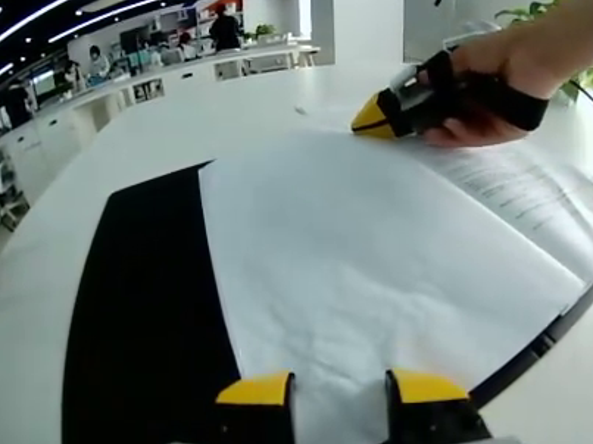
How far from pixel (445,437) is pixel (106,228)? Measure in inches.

~11.4 inches.

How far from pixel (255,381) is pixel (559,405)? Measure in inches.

~5.2 inches.

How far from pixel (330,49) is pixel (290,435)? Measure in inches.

~117.7 inches.

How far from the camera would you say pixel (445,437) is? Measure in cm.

~5.9 centimeters.

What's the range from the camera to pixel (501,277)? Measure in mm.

~141 millimeters.

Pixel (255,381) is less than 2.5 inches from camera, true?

No.

